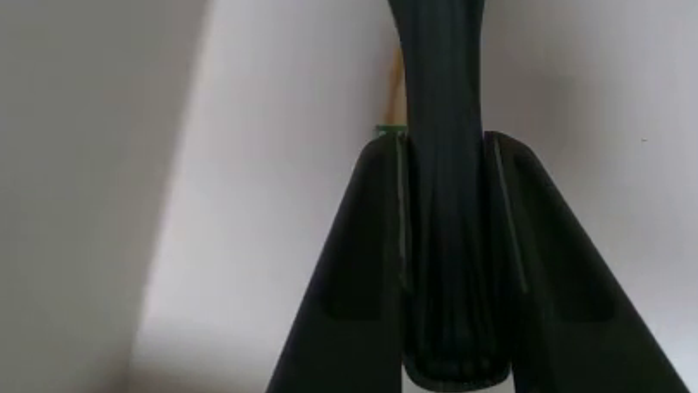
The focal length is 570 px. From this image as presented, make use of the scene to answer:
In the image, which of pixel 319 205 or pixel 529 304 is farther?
pixel 319 205

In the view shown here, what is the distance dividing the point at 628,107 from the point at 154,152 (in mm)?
214

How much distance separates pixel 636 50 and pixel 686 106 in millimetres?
31

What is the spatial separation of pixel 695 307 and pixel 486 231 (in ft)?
0.504

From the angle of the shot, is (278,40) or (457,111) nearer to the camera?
(457,111)

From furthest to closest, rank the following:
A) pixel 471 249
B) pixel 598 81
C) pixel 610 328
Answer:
1. pixel 598 81
2. pixel 471 249
3. pixel 610 328

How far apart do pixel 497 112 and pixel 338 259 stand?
0.544ft

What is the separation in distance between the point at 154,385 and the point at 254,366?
55 millimetres

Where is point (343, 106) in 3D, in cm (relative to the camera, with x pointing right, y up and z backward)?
(-0.2, 4.3, -26.4)

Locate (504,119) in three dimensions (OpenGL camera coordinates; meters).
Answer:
(0.068, 0.034, -0.242)

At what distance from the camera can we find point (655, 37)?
22.5cm

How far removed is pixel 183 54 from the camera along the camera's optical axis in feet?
0.891

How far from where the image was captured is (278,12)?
26.9 cm

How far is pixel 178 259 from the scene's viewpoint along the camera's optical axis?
11.29 inches

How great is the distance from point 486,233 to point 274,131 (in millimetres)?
175

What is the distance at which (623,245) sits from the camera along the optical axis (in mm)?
226

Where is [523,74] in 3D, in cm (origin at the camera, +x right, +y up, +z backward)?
(7.7, 5.4, -24.1)

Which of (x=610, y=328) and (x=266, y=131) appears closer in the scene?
(x=610, y=328)

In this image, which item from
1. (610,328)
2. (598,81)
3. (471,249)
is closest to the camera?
(610,328)

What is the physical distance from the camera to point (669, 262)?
0.220 meters

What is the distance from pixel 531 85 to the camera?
24.0 cm

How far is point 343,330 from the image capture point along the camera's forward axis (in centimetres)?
8.3

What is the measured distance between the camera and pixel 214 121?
0.281 meters
